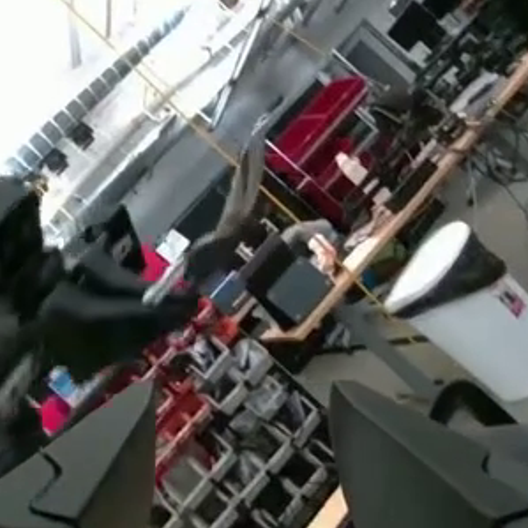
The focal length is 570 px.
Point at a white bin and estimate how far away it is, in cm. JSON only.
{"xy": [456, 295], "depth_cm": 203.5}
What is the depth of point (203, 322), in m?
2.357
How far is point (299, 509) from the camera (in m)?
2.236
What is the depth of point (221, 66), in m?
4.397
